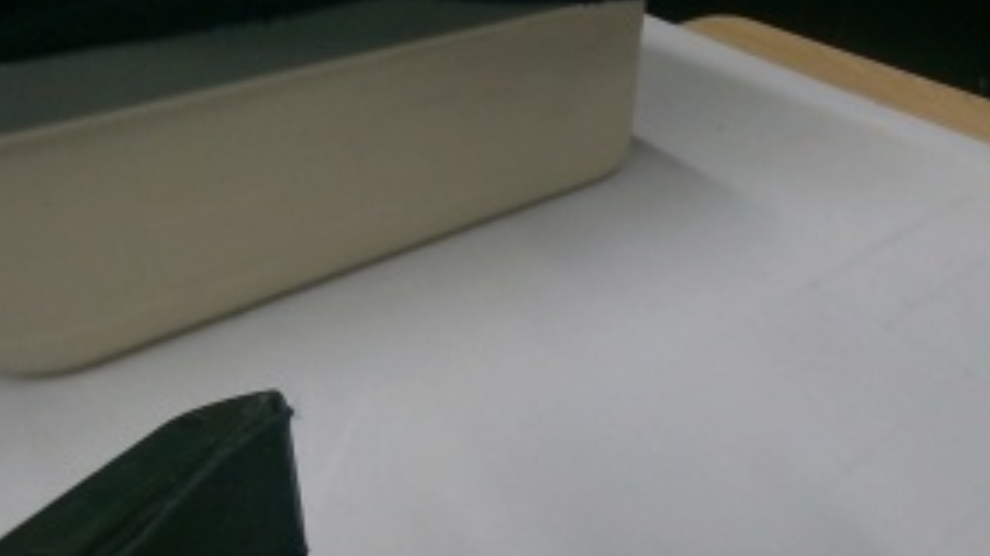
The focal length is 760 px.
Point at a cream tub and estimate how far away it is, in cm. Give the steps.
Pixel: (271, 169)
Edge pixels: (241, 28), (283, 291)
Size in pixels = √((283 - 241)² + (291 - 28)²) = 266 px
Actual size ≈ 7.9 cm
Depth = focal length · actual size / size in pixels = 760 · 7.9 / 266 = 22.6 cm
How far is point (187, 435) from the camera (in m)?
0.078
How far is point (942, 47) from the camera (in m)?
1.368
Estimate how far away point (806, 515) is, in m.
0.188
